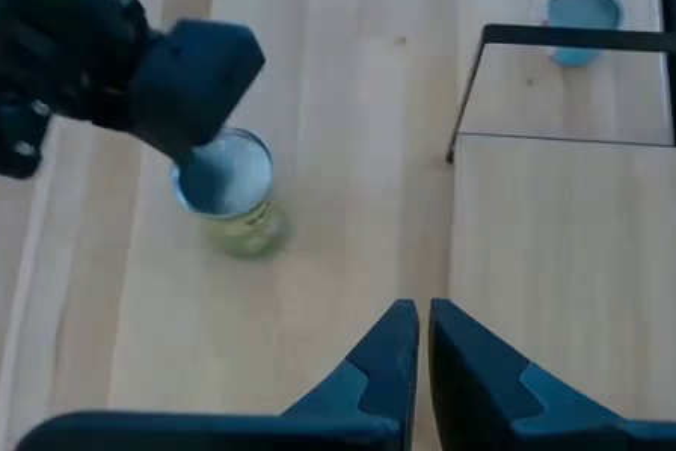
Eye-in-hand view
If the gripper were to line up with the raised shelf board at pixel (581, 261), would it shift left or right? right
Along the gripper's forward direction, how far do the fingertips have left to the raised shelf board at pixel (581, 261) (cm)? roughly 23.4 centimetres
